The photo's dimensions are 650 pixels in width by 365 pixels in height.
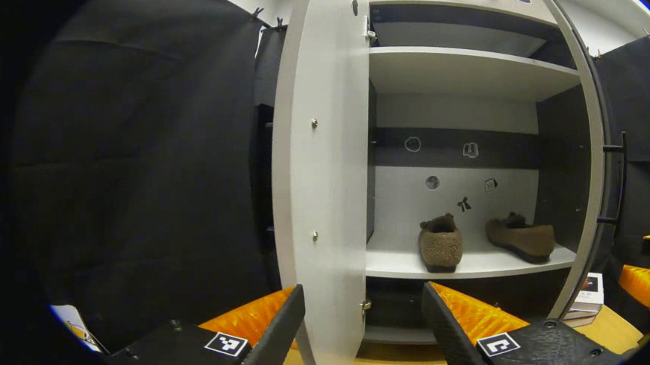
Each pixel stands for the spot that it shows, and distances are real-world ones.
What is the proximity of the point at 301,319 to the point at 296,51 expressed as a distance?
0.663 ft

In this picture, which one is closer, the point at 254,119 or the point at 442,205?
the point at 442,205

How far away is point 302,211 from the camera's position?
0.542 feet

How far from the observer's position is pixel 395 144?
645 mm

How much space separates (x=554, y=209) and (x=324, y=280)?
633 millimetres

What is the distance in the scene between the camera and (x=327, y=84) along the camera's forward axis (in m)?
0.197

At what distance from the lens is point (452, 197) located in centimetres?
60.0

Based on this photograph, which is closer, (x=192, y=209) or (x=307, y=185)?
(x=307, y=185)

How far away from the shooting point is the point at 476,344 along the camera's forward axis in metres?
0.059

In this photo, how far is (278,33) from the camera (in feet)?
3.542

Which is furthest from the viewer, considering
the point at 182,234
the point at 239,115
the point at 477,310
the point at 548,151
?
the point at 239,115

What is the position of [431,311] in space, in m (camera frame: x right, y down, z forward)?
(0.058, 0.087, 0.110)

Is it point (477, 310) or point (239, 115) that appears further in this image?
point (239, 115)

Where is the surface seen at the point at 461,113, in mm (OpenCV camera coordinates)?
(382, -230, 575)

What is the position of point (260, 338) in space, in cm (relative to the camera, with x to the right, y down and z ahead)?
(-3.3, 7.7, 8.2)

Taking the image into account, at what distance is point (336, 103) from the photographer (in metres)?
0.223

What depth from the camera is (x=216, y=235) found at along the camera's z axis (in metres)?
0.823

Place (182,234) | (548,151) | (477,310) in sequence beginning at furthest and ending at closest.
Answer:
(182,234)
(548,151)
(477,310)

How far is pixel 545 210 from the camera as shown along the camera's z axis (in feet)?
1.486

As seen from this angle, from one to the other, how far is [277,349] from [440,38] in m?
0.767

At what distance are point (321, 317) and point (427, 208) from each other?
532mm

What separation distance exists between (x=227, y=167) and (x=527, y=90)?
104.8 centimetres

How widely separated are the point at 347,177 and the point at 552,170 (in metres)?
0.603
